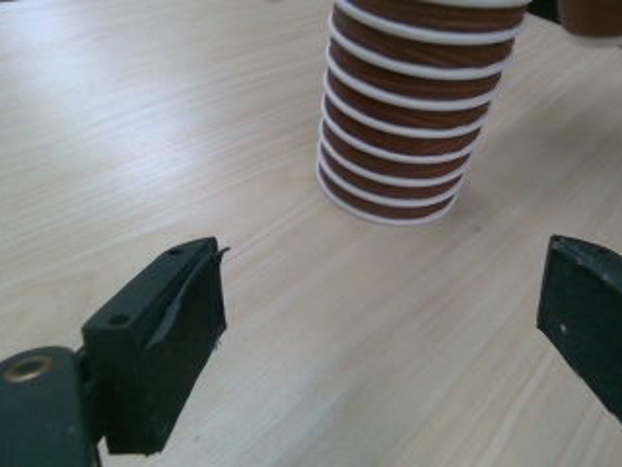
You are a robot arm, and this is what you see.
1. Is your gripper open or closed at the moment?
My gripper is open.
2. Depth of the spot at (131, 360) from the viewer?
6.7 cm
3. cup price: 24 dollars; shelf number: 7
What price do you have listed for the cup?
24 dollars
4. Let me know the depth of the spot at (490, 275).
21.3 cm
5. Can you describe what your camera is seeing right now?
I see a light wood-grain tabletop with a brown ridged cup-like object with white rings near the top, part of another brown object at the upper right, and my two black gripper fingers at the sides.
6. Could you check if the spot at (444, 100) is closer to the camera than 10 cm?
no
